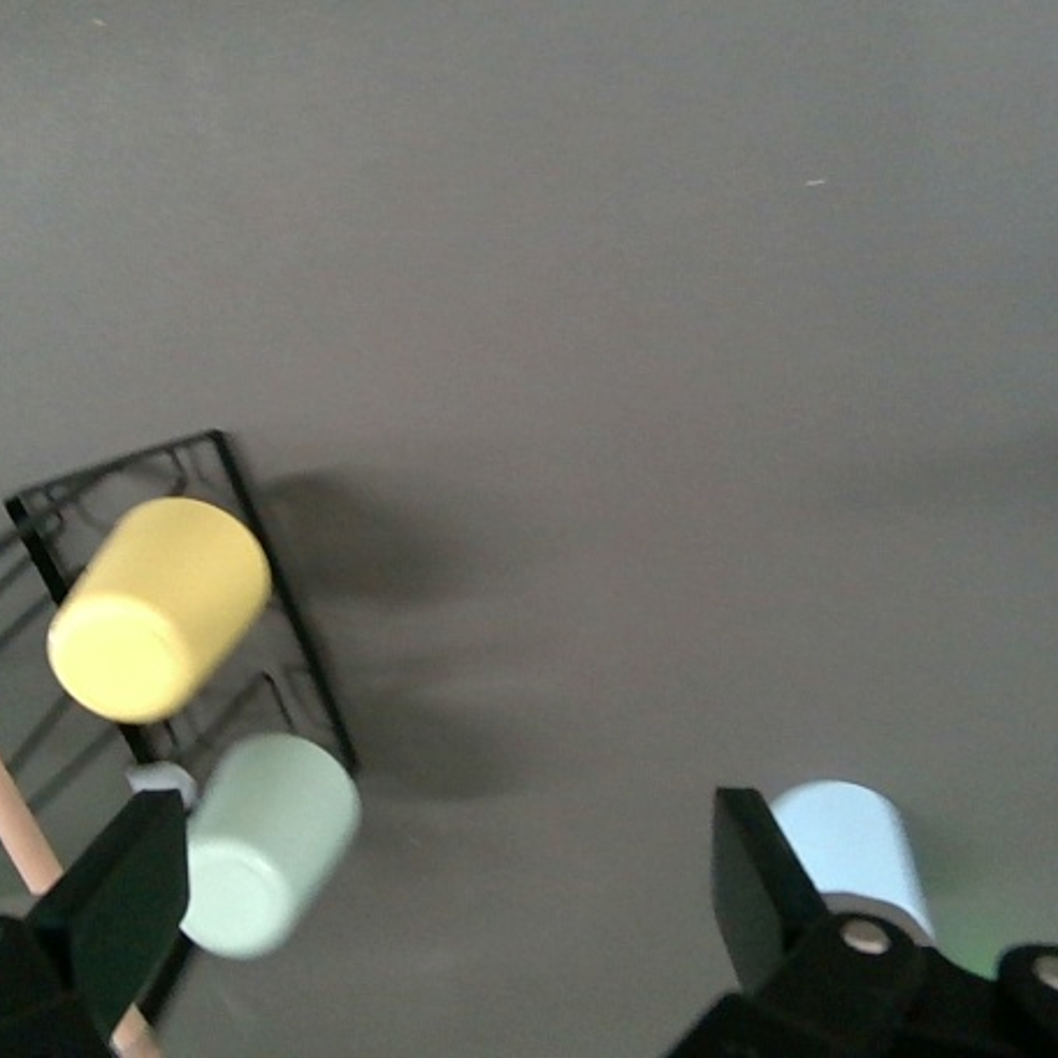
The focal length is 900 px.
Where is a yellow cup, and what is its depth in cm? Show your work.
Location: (172, 588)
Endpoints: (85, 706), (228, 515)
Size in pixels = sqrt((228 - 85)^2 + (706 - 515)^2) = 239 px
True size ≈ 10.7 cm
Distance from the camera = focal length * true size / size in pixels = 900 * 10.7 / 239 = 40.3 cm
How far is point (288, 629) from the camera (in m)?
0.521
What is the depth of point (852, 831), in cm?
49.8
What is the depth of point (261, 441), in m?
0.481
